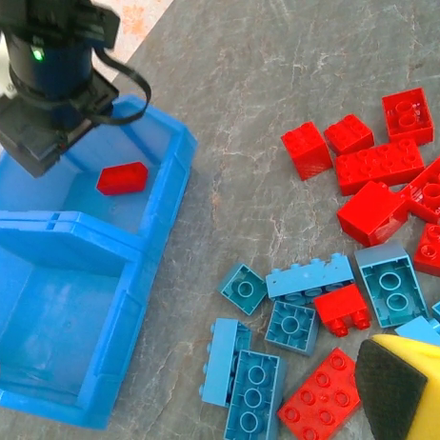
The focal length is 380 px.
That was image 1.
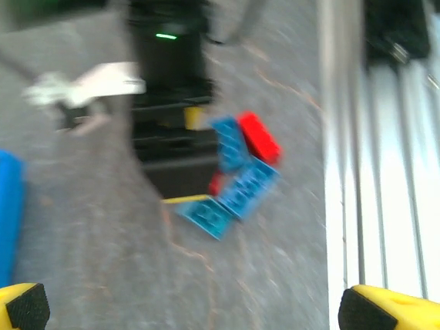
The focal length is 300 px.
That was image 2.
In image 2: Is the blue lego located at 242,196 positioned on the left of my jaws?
no
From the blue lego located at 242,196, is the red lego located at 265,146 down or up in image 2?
up
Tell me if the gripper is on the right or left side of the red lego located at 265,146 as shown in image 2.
left
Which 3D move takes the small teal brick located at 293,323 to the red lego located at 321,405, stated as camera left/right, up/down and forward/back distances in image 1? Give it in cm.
right 0.6cm, down 4.4cm, back 4.1cm
